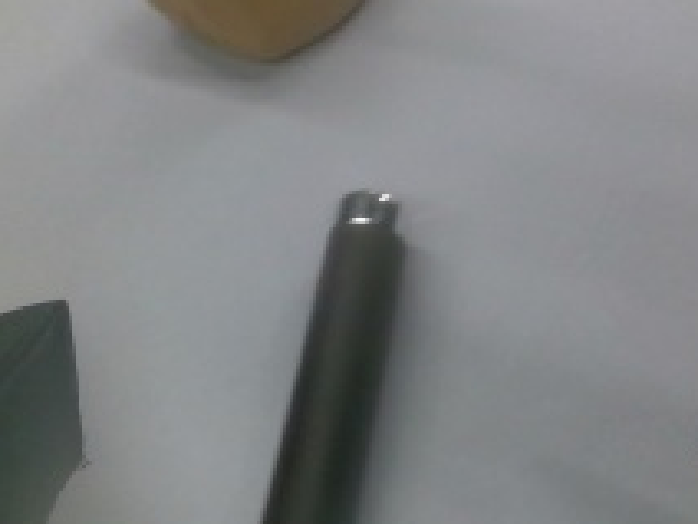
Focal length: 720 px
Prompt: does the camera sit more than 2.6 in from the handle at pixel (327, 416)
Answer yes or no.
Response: yes

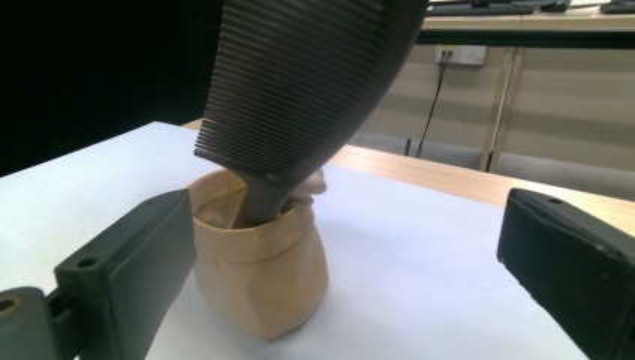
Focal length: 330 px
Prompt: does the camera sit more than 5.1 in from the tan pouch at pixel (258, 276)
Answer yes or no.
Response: yes

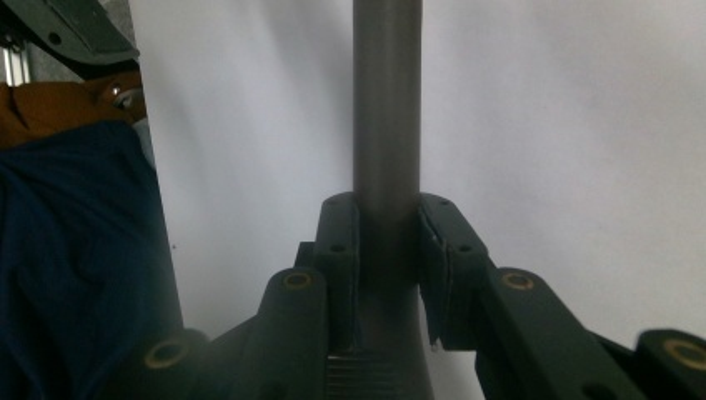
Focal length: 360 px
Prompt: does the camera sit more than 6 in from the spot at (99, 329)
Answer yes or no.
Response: yes

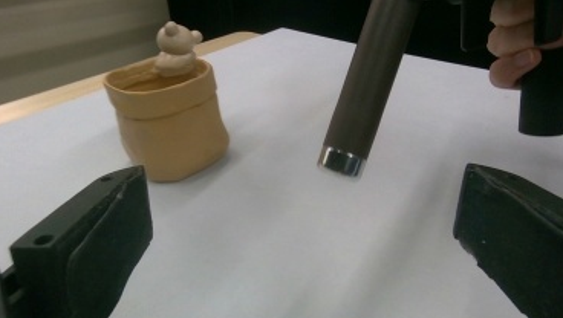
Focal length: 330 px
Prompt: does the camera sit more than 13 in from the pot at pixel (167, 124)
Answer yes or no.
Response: no

